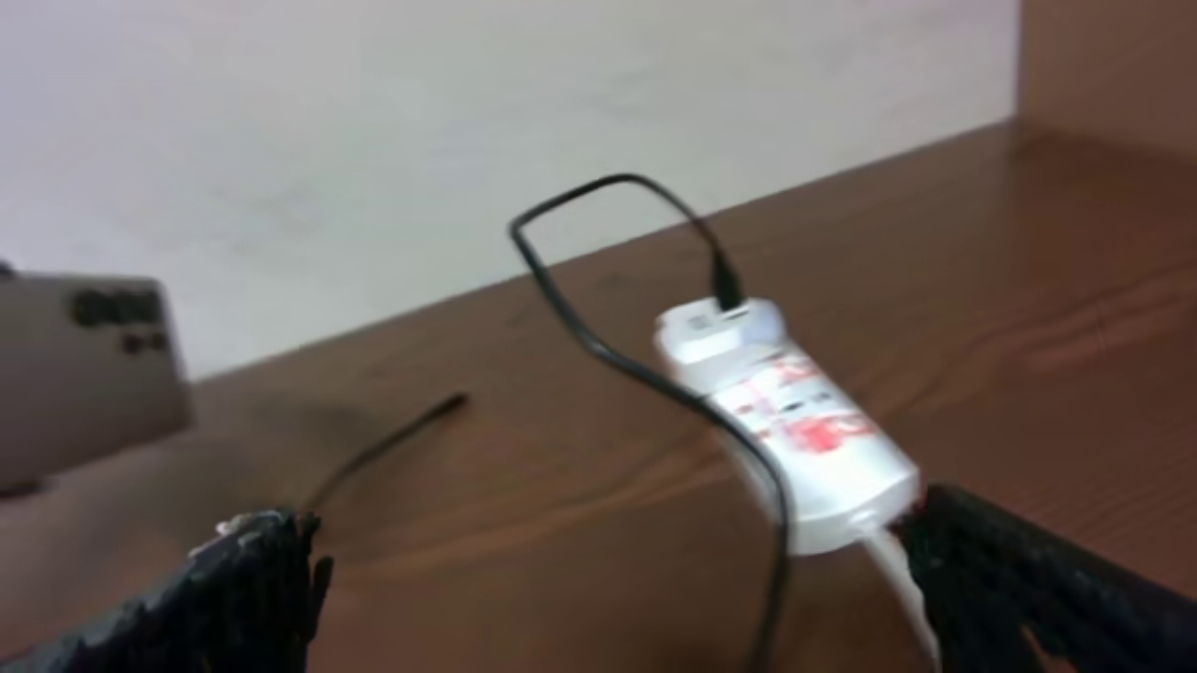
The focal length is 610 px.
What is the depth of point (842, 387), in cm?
35.7
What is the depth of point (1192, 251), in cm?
37.3
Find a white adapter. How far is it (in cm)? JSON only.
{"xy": [734, 356], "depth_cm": 34.0}
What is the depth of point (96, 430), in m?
0.246
